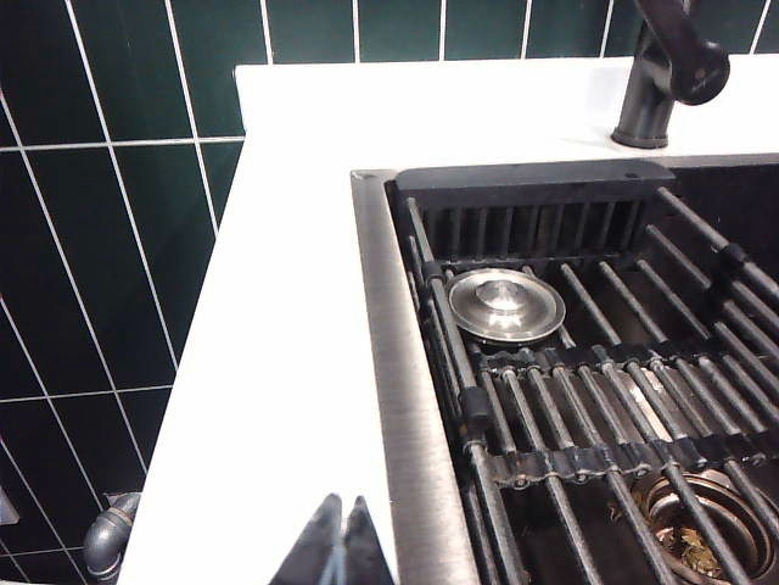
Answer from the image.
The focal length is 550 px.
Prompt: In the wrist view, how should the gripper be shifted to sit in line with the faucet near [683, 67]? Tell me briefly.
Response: Move 20.7 centimetres to the right and 2.9 centimetres up.

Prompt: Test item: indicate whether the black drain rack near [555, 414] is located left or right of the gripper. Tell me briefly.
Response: From what I can see, right.

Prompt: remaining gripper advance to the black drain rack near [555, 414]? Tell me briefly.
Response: Roughly 17.7 centimetres.

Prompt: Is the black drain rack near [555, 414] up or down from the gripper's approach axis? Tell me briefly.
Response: Go down.

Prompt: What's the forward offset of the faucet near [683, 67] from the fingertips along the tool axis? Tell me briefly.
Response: Approximately 36.0 centimetres.

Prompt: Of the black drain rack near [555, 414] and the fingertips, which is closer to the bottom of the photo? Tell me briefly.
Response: The fingertips are closer to the bottom edge than the black drain rack near [555, 414].

